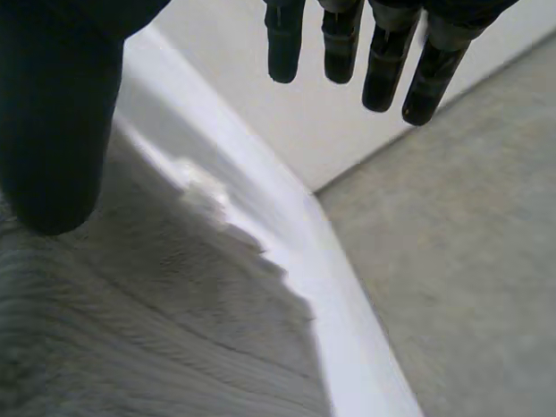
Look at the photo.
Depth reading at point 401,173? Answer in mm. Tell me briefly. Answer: Roughly 740mm.
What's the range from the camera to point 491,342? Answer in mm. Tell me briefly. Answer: 515mm or so.
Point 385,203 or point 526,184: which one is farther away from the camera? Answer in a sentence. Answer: The farther one is point 385,203.
